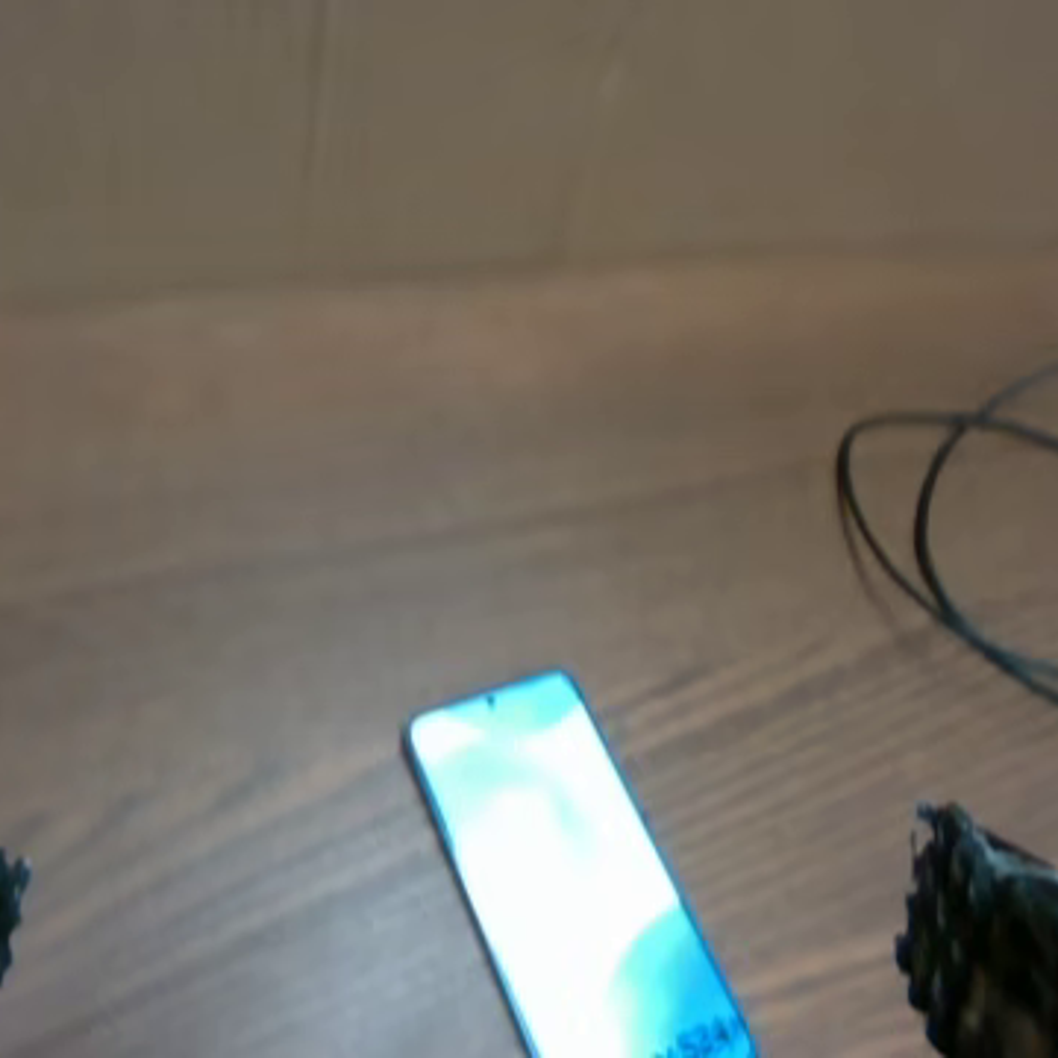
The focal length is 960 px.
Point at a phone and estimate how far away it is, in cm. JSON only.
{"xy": [601, 956], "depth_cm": 33.8}
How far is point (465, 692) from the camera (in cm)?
39.5
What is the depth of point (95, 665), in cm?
37.1
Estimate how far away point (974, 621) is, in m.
0.47
